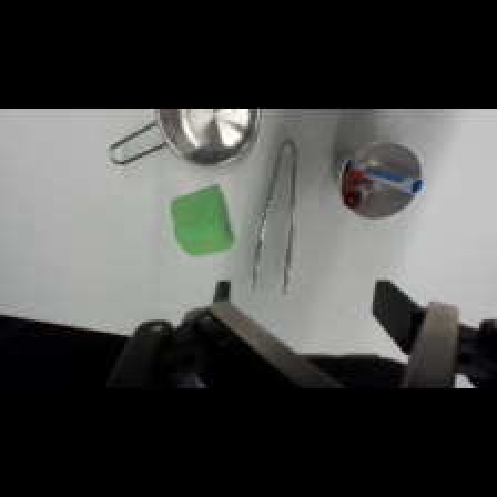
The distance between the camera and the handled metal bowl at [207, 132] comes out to 39.5 cm.
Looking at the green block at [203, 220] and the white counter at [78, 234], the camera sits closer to the green block.
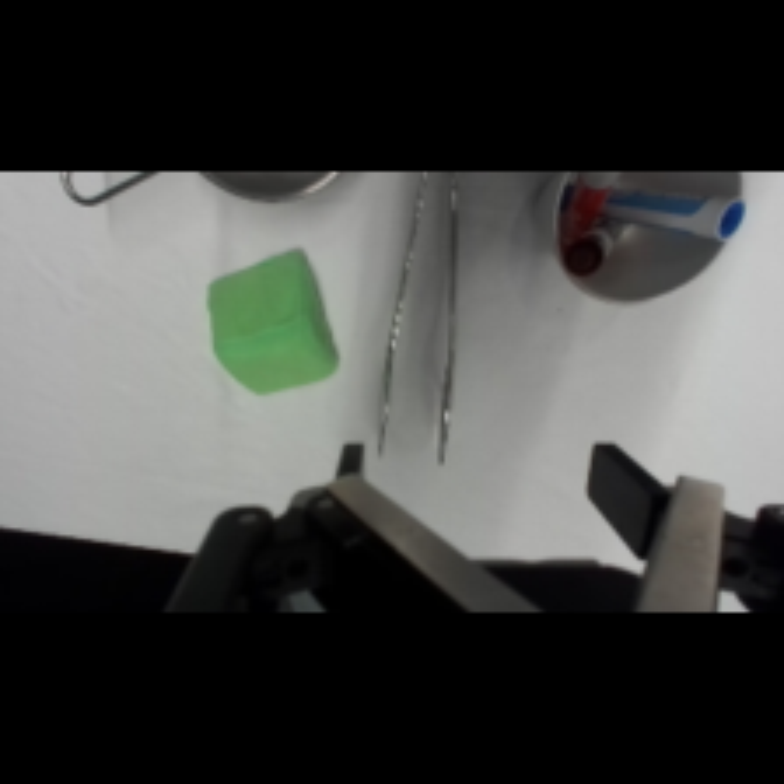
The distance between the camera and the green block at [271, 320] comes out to 31.5 cm.
